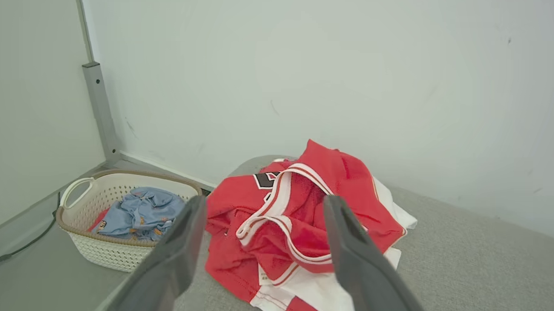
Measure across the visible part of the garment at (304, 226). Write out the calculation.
Physical span ~ 19.7 cm
Edges: (262, 310), (341, 153)
Span in the image = sqrt((341 - 262)**2 + (310 - 153)**2) = 176 px
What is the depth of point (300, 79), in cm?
61.9
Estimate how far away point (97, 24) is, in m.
0.746
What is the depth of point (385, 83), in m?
0.556
